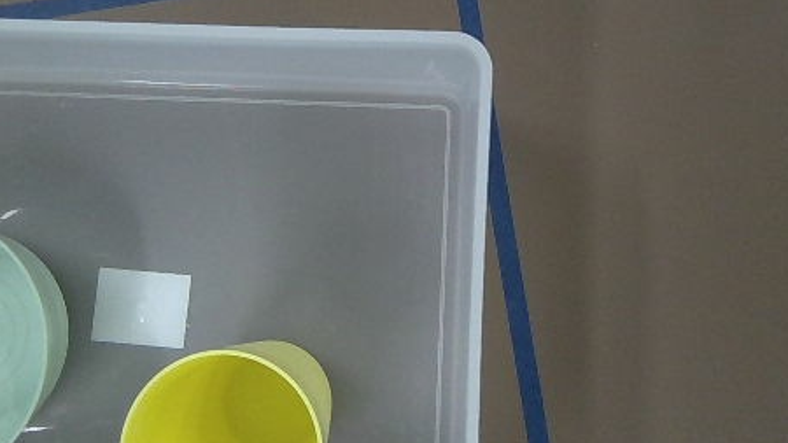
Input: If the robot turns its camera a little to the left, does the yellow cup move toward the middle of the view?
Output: yes
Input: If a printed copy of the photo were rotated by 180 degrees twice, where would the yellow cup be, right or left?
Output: left
